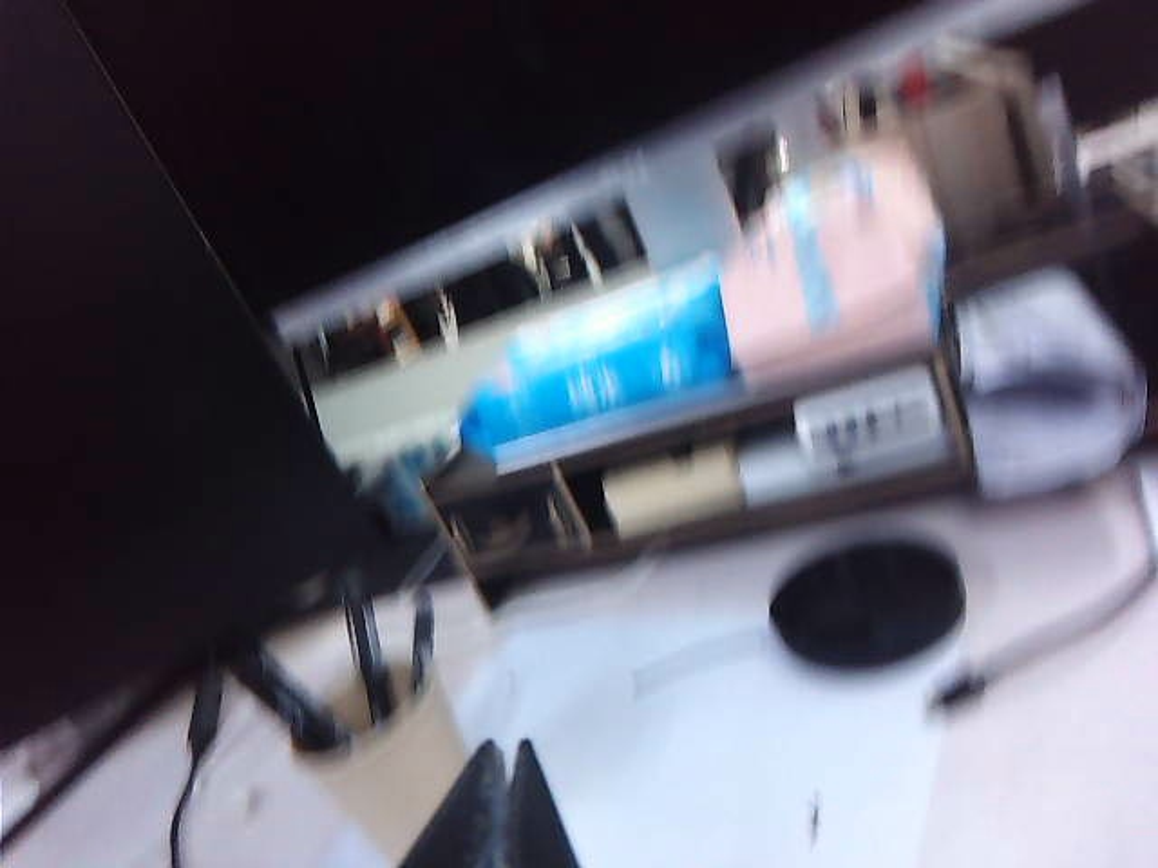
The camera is 284 millimetres above the work surface.
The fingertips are 226 millimetres off the work surface.
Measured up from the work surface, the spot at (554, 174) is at 273 millimetres.
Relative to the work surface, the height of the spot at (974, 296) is 112 millimetres.
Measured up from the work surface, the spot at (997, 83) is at 205 millimetres.
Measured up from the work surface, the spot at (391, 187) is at 309 millimetres.
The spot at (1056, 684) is 0 millimetres above the work surface.
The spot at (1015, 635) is 0 millimetres above the work surface.
